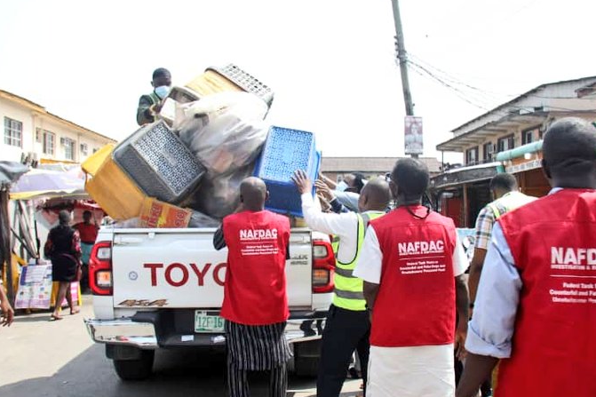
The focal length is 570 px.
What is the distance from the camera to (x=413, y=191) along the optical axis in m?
3.39

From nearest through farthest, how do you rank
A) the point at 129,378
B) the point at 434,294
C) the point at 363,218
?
the point at 434,294, the point at 363,218, the point at 129,378

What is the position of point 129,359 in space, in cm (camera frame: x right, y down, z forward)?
(-156, 149, 517)

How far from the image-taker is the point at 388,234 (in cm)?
322

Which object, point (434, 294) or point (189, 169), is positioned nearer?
point (434, 294)

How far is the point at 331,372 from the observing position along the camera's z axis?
13.2ft

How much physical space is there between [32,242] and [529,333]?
11812mm

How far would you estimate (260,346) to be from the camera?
425 cm

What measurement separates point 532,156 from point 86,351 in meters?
8.60

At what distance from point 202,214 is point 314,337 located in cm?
161

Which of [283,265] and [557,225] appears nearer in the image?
[557,225]

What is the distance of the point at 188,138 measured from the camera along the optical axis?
5.42m

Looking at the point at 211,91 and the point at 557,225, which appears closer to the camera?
the point at 557,225

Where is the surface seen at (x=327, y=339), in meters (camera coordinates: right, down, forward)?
(0.21, 1.02, 4.06)

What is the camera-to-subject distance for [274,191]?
4.99 meters

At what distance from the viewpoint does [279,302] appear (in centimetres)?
430

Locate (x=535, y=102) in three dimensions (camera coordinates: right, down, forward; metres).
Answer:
(12.01, -4.84, 28.98)

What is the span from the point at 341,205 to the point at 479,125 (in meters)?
30.9

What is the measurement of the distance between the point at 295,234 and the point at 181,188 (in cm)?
117

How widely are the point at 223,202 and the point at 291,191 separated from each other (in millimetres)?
840

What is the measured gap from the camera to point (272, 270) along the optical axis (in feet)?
14.0

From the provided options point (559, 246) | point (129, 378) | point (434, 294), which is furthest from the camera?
point (129, 378)

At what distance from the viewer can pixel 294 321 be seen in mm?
4776
